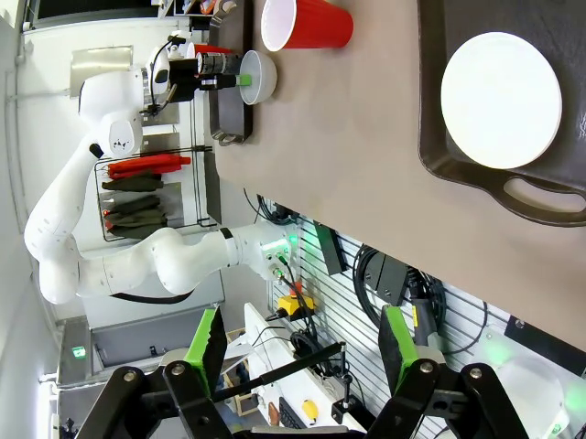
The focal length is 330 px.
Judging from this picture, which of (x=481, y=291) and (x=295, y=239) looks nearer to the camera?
(x=481, y=291)

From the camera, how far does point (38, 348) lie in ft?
8.651

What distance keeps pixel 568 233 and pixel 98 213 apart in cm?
399.5

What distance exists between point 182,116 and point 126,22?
1.334 metres

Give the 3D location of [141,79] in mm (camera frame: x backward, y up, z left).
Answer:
(-517, 268, 276)

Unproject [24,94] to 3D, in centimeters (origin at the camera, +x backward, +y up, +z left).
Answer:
(-249.2, 141.5, 288.2)

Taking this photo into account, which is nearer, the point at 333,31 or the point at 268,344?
the point at 333,31

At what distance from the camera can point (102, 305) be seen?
3575 millimetres

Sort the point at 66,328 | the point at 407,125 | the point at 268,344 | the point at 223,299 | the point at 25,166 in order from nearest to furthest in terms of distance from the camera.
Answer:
the point at 407,125 → the point at 268,344 → the point at 25,166 → the point at 66,328 → the point at 223,299

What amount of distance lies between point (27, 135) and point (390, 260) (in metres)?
3.832

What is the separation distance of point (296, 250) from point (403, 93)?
648 millimetres

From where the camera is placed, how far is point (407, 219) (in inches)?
15.95

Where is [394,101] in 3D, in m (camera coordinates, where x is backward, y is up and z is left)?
(-0.386, 0.158, -0.126)

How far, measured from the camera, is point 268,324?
3.589 feet

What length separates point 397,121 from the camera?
15.28 inches

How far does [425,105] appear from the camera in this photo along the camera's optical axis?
1.045ft

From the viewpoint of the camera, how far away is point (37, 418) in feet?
6.601

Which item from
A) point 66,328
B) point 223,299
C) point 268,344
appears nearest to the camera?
point 268,344

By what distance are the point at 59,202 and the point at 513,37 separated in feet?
2.541

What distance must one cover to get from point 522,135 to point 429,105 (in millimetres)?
130

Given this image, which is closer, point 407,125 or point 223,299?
point 407,125

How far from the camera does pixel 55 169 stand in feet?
9.654

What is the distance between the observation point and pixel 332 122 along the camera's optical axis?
1.644 ft
